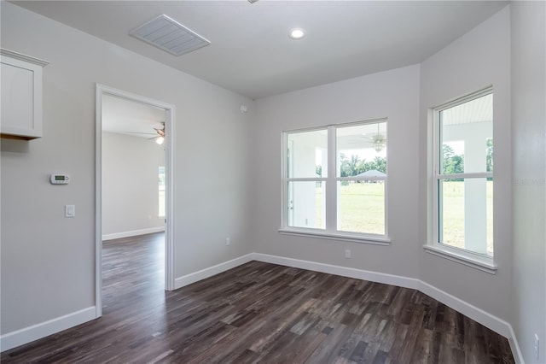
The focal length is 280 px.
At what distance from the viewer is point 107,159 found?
23.1 feet

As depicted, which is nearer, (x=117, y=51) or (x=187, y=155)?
(x=117, y=51)

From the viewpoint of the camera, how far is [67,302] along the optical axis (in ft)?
8.57

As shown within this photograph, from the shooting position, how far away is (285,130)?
469 centimetres

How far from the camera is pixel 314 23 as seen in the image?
259cm

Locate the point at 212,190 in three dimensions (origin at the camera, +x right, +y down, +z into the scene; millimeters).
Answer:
(-928, 123, 4199)

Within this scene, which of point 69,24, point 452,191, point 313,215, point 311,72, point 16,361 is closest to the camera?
point 16,361

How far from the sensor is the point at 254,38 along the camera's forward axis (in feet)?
9.32

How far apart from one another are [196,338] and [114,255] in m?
3.74

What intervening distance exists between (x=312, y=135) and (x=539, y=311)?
3.46 metres

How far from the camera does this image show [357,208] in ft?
13.4

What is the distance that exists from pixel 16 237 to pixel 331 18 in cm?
332

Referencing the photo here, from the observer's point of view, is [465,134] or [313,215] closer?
[465,134]

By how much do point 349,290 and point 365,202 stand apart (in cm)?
126

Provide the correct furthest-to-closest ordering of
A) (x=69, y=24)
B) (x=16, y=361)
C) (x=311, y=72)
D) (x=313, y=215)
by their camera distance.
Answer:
(x=313, y=215) → (x=311, y=72) → (x=69, y=24) → (x=16, y=361)

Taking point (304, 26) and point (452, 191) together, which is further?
point (452, 191)

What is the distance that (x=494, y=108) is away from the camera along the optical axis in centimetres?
256

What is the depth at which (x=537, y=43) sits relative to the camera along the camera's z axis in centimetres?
166

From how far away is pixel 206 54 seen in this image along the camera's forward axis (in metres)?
3.19

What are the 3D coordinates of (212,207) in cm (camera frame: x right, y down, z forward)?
(-93, 38, 420)

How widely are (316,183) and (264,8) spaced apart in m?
2.73

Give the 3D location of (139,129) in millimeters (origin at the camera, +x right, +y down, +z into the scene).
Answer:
(-3257, -1280, 6734)

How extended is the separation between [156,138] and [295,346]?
264 inches
